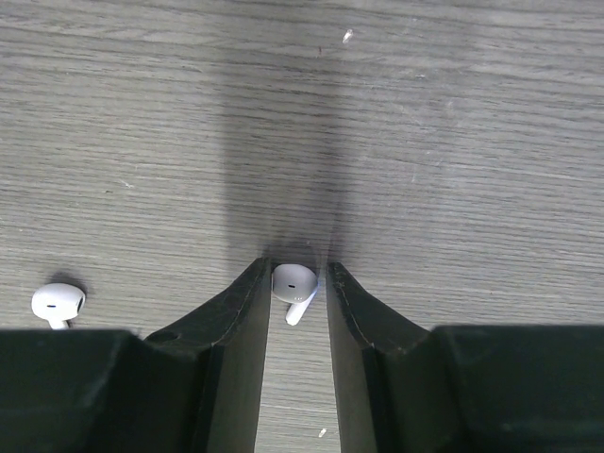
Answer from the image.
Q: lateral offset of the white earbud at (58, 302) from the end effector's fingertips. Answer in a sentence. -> The horizontal offset in the image from the tool tip to the white earbud at (58, 302) is 9.6 cm left.
